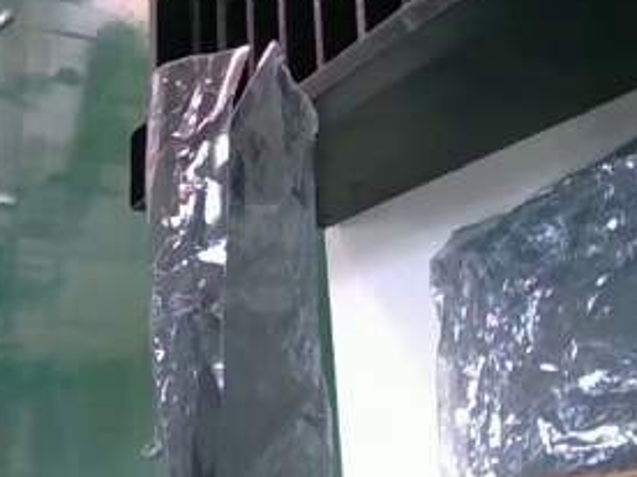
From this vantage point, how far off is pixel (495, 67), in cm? It's about 45.5 centimetres away.
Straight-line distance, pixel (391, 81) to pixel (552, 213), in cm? They're about 12.4 centimetres apart.
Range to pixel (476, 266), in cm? It's about 56.1 centimetres away.
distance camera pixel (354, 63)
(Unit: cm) The depth is 44.2 centimetres.
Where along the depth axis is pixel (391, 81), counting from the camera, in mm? Pixel (391, 81) sits about 460 millimetres away.
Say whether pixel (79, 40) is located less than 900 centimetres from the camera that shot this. Yes.
